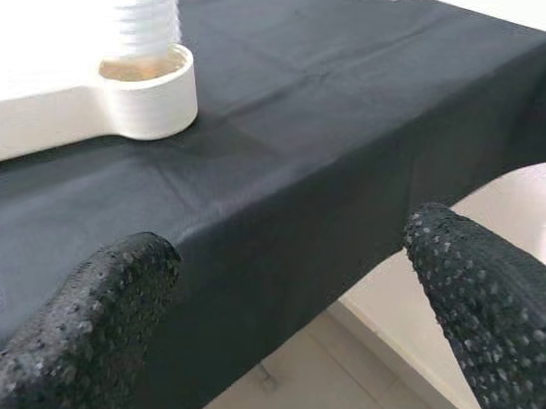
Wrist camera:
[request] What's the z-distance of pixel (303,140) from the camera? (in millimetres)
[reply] ~254 millimetres
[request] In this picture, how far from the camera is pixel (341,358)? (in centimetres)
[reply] ~84.1 centimetres
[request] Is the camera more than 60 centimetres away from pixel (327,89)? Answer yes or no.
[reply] no
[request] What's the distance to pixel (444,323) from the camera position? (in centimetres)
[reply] ~8.3 centimetres
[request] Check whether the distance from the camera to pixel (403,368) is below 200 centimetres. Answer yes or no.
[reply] yes
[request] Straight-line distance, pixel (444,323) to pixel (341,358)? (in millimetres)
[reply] ~822 millimetres
